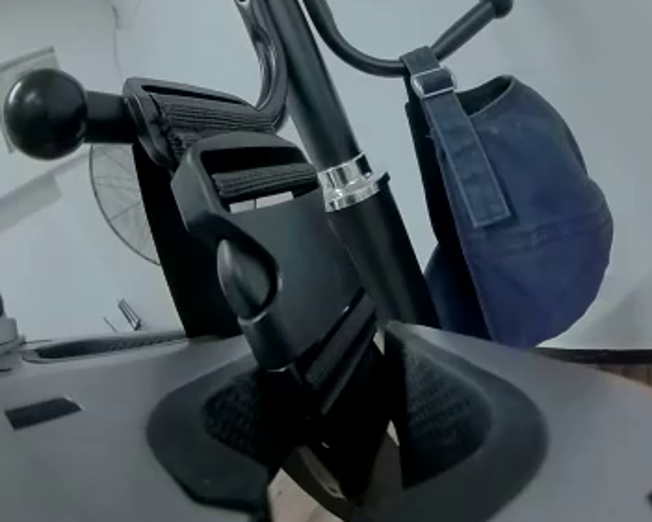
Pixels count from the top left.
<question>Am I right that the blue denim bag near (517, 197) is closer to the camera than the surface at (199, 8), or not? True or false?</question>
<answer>True.</answer>
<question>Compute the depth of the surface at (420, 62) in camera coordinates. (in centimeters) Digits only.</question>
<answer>12.9</answer>
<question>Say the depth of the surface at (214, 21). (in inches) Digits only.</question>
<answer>32.9</answer>
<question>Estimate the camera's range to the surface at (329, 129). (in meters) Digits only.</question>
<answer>0.158</answer>
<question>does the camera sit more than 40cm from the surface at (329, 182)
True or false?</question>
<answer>False.</answer>
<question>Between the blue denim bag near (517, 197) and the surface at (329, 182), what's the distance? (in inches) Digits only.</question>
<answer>4.3</answer>
